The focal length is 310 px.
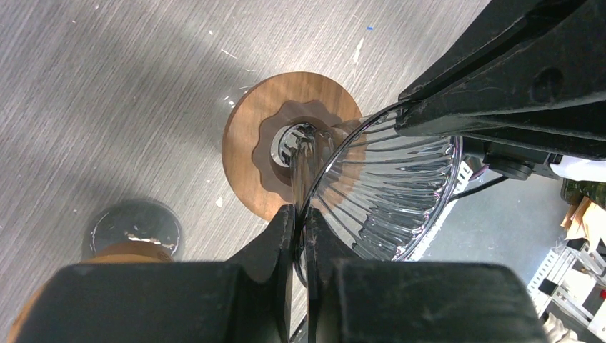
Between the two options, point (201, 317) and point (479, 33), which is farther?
point (479, 33)

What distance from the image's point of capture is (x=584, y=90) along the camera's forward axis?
0.062 metres

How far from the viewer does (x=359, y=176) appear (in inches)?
6.63

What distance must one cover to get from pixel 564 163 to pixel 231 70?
0.340m

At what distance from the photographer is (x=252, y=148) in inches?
7.34

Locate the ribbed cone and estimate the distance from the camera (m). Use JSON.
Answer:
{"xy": [390, 186], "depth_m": 0.170}

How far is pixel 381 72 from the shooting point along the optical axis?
37.8 cm

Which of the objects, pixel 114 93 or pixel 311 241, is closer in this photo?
pixel 311 241

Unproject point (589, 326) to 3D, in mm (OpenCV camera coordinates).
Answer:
(714, 380, 763)

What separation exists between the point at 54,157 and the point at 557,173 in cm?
47.5

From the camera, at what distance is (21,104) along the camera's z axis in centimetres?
25.0

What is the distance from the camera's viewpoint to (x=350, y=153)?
0.534ft

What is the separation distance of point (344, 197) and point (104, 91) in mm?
238

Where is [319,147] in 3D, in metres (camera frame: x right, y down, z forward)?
(0.009, -0.014, 0.164)

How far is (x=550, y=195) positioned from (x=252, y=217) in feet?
1.919

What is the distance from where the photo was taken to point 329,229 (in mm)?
107

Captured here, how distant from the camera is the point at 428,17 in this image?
1.261 ft

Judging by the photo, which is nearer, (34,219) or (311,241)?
(311,241)
